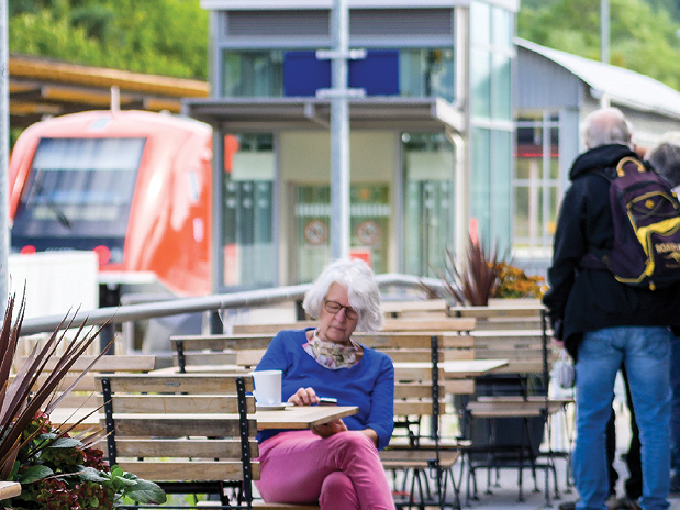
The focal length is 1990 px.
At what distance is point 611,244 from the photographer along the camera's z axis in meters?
9.33

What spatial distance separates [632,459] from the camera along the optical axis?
10655 millimetres

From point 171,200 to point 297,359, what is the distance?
2028cm

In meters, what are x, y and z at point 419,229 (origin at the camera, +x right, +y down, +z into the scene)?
(1.25, -0.41, 31.69)

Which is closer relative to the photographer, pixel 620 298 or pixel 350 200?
pixel 620 298

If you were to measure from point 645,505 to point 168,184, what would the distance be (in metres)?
18.9

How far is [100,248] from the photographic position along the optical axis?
27.0m

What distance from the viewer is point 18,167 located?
94.3ft

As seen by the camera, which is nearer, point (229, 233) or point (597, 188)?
point (597, 188)

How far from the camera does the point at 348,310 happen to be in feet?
25.8

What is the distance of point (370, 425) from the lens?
307 inches

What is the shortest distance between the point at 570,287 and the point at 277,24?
77.1 ft

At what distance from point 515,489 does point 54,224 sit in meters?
16.6

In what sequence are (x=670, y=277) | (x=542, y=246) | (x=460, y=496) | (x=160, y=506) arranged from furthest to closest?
(x=542, y=246) > (x=460, y=496) > (x=670, y=277) > (x=160, y=506)

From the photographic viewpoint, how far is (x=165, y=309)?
10.6 m

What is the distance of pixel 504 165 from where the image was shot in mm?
35629

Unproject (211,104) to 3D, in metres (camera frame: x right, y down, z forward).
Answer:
(-1.99, -2.32, 30.77)

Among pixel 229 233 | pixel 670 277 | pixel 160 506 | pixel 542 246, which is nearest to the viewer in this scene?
pixel 160 506

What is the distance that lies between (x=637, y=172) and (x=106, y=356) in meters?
2.73

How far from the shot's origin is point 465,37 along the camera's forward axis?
1280 inches

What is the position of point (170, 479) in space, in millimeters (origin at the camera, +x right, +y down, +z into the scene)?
(-596, 791, 7009)

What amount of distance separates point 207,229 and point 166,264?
7.87 feet

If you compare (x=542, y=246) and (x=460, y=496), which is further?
(x=542, y=246)
